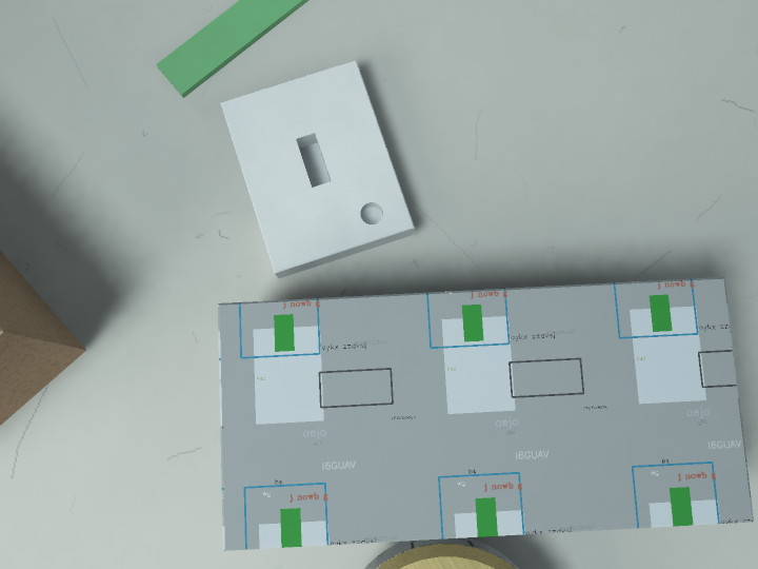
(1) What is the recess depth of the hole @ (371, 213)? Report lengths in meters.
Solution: About 0.008 m
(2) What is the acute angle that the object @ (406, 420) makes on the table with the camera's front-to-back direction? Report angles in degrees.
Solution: About 87°
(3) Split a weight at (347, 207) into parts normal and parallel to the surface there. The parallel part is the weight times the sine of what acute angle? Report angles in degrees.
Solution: About 0°
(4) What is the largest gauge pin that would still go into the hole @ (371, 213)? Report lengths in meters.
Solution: About 0.010 m
